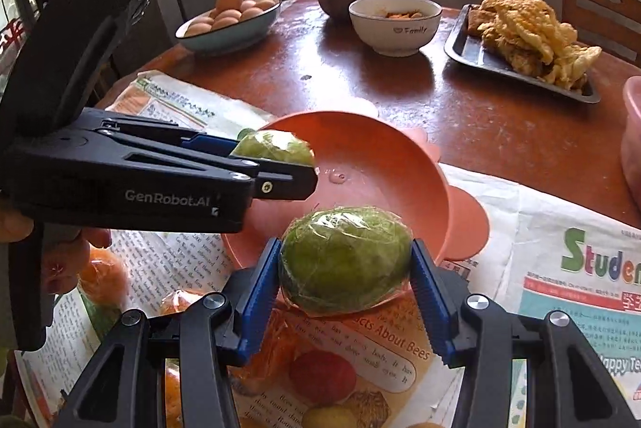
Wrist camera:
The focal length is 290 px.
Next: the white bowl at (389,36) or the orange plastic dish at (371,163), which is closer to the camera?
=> The orange plastic dish
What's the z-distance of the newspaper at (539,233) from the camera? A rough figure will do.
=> 16 cm
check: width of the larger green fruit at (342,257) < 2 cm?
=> No
